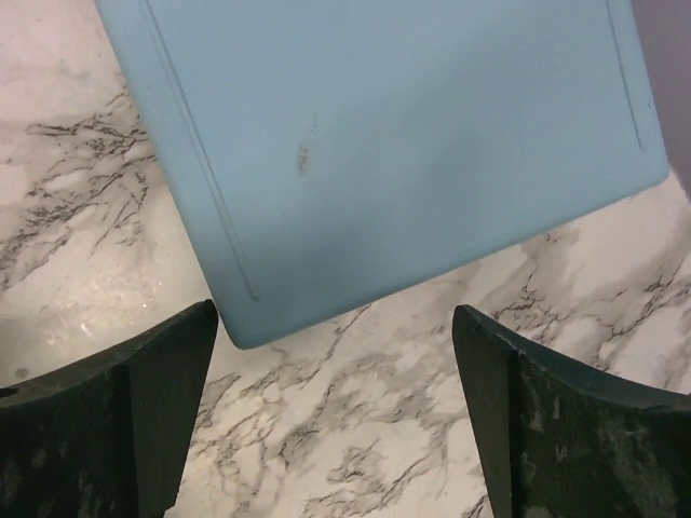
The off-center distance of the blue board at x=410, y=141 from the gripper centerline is 1.1 inches right.
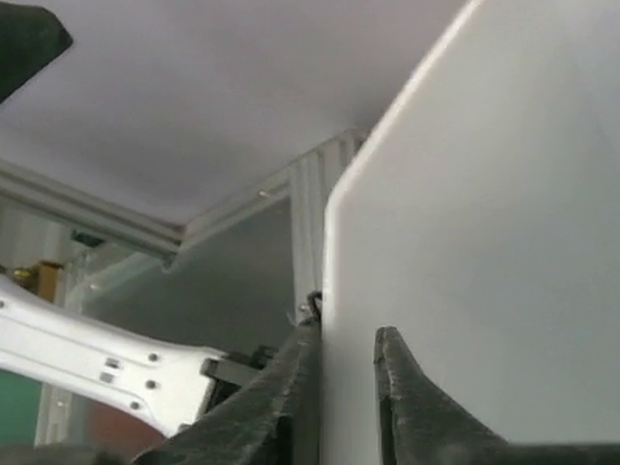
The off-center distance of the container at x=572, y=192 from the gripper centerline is 3.2 inches right.
